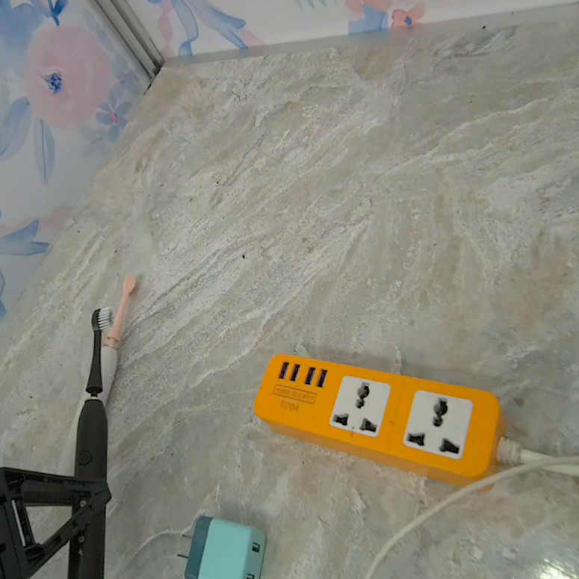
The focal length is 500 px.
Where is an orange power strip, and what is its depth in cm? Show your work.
Location: (423, 426)
Endpoints: (263, 378), (495, 445)
Apparent span = sqrt((495 - 263)**2 + (445 - 378)**2) = 241 px
Actual span ~ 15.7 cm
Depth = focal length * actual span / apparent span = 500 * 15.7 / 241 = 32.6 cm
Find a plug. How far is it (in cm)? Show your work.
Location: (228, 547)
Endpoints: (190, 549), (261, 565)
Apparent span = sqrt((261 - 190)**2 + (565 - 549)**2) = 73 px
Actual span ~ 4.9 cm
Depth = focal length * actual span / apparent span = 500 * 4.9 / 73 = 33.6 cm
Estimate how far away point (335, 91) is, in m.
0.54
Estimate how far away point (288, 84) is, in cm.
58.1
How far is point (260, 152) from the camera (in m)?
0.55
